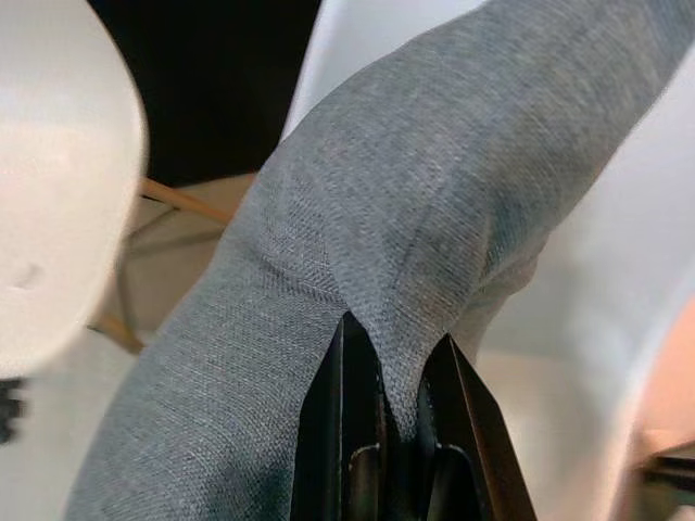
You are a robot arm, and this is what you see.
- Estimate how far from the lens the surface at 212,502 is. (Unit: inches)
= 3.6
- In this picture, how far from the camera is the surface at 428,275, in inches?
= 3.2
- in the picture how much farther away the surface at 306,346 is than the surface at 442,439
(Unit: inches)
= 1.4
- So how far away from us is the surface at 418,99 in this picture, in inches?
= 3.7
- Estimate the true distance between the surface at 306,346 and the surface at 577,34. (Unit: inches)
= 3.6
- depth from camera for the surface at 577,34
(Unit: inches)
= 3.8
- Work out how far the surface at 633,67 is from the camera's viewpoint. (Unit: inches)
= 4.1
